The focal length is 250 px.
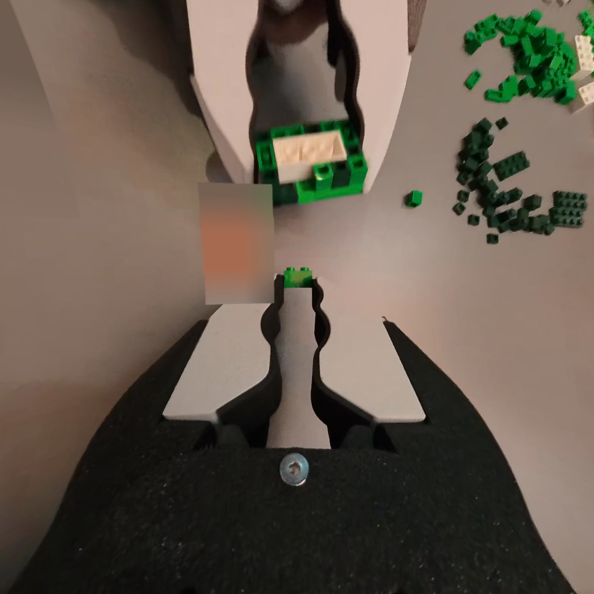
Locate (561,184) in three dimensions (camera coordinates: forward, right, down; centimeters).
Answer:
(22.6, 24.0, -10.2)

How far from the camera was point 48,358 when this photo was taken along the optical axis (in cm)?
14.6

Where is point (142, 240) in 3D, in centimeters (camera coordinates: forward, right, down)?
(16.0, -9.9, -3.6)

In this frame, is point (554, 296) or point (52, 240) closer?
point (52, 240)

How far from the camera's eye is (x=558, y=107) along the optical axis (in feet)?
0.758

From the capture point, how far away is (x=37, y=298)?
0.482 ft

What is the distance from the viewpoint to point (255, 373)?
73 mm

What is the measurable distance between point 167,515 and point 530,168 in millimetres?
327

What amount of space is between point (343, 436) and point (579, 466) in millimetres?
282

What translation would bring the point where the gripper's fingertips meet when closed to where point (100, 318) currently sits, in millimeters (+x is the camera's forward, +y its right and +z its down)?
(9, -120, 23)

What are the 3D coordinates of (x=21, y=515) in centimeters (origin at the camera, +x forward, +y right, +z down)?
(13.8, -15.3, 12.1)

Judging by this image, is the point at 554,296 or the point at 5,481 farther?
the point at 554,296

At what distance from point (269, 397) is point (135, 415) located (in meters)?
0.033

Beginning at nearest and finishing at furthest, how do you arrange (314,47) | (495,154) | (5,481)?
(5,481) → (314,47) → (495,154)

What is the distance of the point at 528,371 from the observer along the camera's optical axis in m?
0.207

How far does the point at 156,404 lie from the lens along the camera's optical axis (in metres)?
0.065

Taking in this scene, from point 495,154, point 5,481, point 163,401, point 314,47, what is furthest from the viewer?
point 495,154

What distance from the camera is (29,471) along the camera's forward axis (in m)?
0.140

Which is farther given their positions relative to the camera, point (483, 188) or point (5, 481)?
point (483, 188)

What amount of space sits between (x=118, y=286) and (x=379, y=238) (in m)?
0.182

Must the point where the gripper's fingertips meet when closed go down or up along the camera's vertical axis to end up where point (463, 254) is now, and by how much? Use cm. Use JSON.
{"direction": "up", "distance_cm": 2.5}

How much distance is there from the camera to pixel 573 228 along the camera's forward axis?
22.5cm

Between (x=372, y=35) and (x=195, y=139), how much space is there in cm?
12.2

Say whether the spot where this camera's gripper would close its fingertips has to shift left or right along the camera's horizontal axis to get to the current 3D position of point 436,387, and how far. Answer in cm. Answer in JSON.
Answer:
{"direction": "right", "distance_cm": 3.9}

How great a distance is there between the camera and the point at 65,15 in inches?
6.28

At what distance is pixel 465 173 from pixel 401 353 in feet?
0.660

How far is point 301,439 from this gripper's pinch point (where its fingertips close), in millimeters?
110
